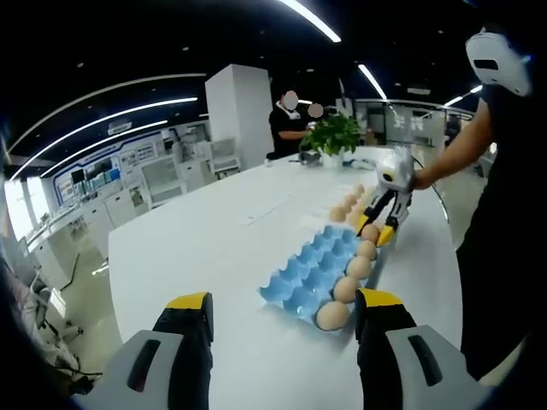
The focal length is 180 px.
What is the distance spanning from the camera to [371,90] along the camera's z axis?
4417 millimetres

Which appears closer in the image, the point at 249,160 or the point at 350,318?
the point at 350,318

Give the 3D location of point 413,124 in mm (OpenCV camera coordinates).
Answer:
(4300, -2707, 4203)

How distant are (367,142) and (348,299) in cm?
625.5

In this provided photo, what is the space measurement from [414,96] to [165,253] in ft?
22.131

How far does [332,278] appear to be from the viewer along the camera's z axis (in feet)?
0.862

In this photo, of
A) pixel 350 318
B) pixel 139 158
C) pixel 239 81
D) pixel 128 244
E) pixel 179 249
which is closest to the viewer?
pixel 350 318

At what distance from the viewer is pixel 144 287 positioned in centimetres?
30.8

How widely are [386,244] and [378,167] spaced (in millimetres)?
174

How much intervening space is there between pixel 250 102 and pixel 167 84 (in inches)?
88.36

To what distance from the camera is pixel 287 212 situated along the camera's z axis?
57.5 cm

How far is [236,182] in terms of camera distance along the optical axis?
1.005 metres

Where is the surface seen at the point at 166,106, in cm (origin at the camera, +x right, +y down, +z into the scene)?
(-347.3, -312.1, 410.2)

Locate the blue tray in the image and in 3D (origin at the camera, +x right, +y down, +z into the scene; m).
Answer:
(309, 266), at (0.052, 0.101, 0.300)

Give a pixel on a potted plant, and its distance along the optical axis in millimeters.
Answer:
[332,135], 908 millimeters

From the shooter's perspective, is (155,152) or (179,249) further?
(155,152)

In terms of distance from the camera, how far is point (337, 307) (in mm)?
199

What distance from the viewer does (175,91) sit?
11.221ft

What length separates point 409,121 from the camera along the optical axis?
424.8cm
